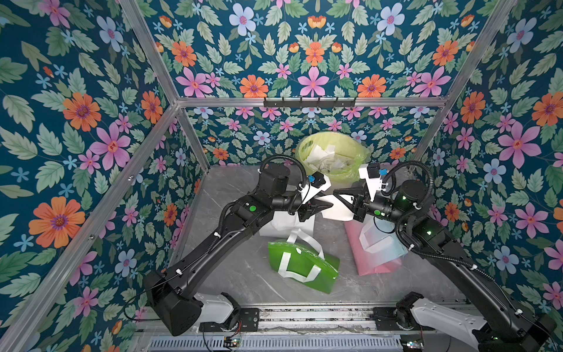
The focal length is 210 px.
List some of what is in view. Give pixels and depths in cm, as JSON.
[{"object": "green white paper bag", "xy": [300, 258], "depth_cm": 69.0}, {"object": "shredded paper scraps in bin", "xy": [327, 160], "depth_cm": 102.3}, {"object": "aluminium base rail", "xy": [334, 320], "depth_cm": 76.2}]
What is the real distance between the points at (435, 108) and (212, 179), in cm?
115.9
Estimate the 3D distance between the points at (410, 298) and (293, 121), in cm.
85.5
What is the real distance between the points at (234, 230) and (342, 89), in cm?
76.0
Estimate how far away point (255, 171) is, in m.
1.22
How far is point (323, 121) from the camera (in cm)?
104.8
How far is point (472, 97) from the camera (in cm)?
84.3
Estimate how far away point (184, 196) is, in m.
1.07
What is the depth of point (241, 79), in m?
0.88
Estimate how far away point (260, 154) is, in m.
1.20
